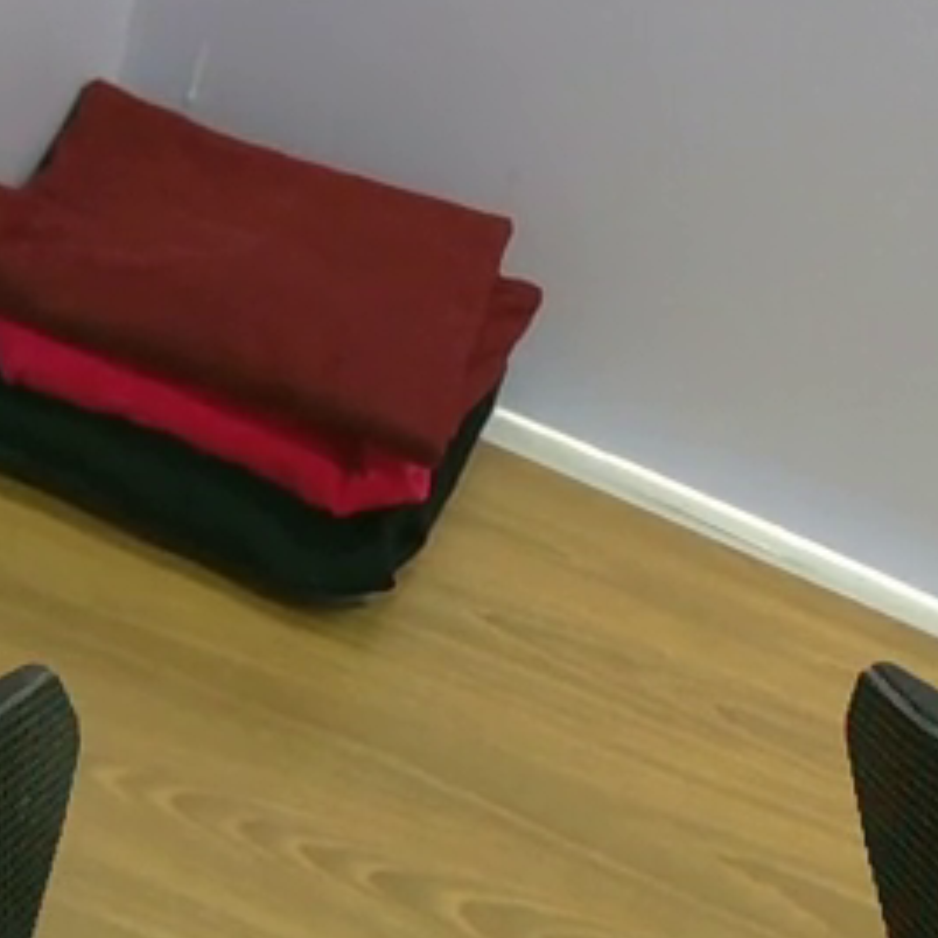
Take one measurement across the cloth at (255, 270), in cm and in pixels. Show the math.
True size ≈ 21.0 cm
Endpoints: (4, 186), (475, 345)
Size in pixels = sqrt((475 - 4)^2 + (345 - 186)^2) = 497 px
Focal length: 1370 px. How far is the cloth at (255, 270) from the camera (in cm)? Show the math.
Depth = focal length * true size / size in pixels = 1370 * 21.0 / 497 = 57.9 cm
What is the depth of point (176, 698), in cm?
53.2
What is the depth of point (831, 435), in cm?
76.3
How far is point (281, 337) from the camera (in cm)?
55.4
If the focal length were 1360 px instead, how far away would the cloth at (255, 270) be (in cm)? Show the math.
Depth = focal length * true size / size in pixels = 1360 * 21.0 / 497 = 57.5 cm
